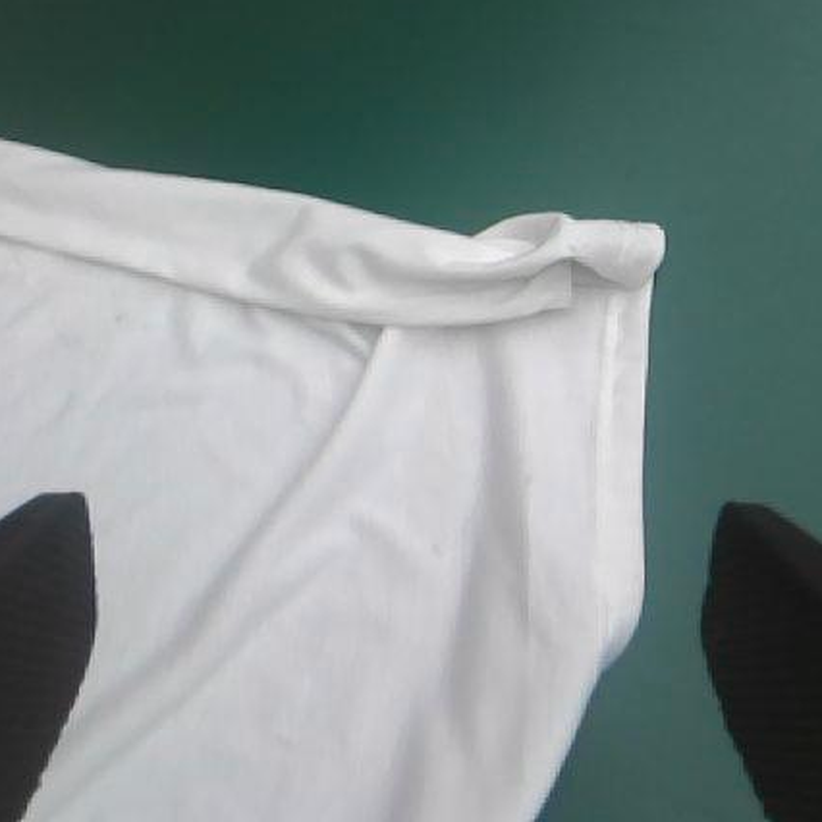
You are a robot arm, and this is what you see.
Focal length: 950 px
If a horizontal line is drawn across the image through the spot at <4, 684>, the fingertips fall above it.
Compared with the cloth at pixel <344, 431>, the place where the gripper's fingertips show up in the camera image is lower.
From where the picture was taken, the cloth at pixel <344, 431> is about 414 millimeters away.
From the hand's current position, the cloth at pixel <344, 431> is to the left.
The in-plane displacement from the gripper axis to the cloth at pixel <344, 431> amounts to 23 millimeters left and 121 millimeters down.
